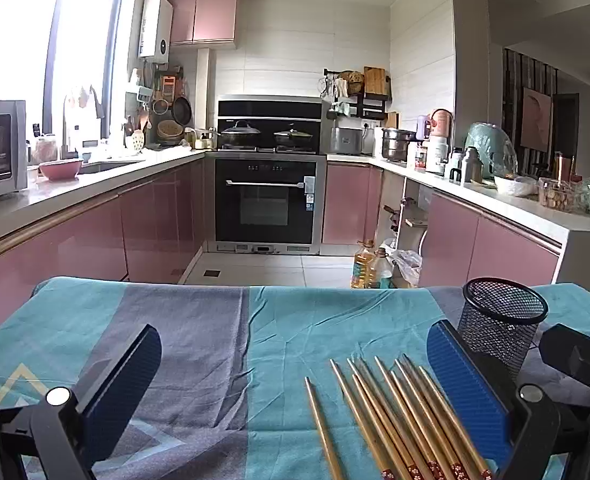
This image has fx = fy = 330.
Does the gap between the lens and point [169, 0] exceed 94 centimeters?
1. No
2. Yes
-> 2
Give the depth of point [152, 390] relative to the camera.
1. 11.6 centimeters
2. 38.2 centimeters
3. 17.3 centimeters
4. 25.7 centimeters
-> 4
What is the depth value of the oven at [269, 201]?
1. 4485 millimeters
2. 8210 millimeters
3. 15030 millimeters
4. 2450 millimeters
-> 4
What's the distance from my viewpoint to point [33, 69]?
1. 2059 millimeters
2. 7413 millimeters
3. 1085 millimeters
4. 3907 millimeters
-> 3
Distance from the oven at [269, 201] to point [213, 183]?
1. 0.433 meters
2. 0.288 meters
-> 1
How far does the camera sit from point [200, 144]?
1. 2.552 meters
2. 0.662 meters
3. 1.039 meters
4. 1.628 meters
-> 1
